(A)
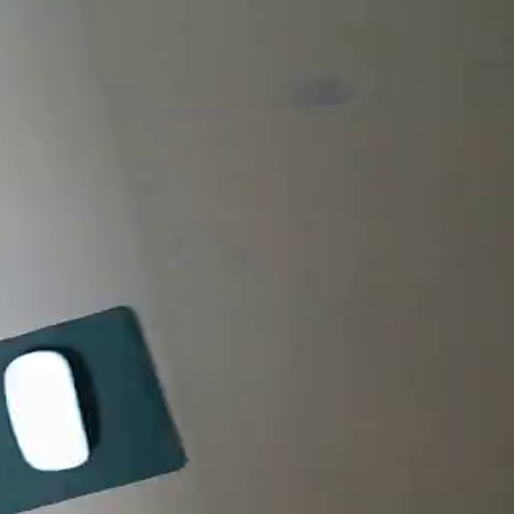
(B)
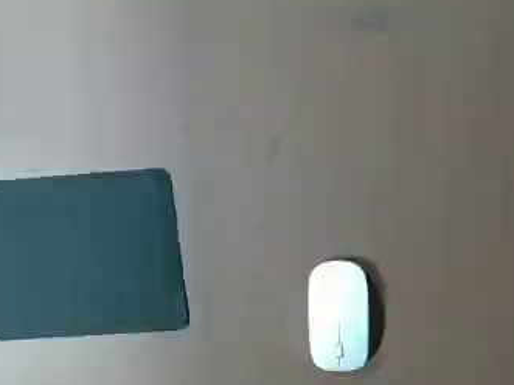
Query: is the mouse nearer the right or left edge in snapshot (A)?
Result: left
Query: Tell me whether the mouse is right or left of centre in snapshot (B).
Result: right
